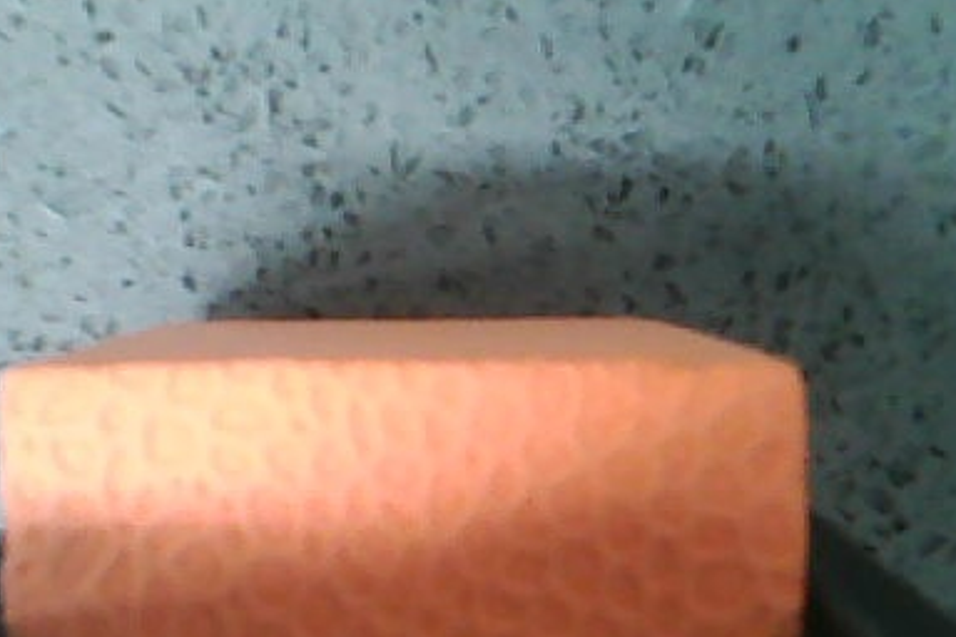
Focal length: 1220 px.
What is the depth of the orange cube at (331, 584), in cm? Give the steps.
Actual size ~ 5.9 cm
Endpoints: (3, 584), (805, 584)
Size in pixels = 805 - 3 = 802 px
Distance = focal length * actual size / size in pixels = 1220 * 5.9 / 802 = 9.0 cm
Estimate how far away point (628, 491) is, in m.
0.091
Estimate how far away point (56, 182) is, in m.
0.159
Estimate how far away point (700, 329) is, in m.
0.155
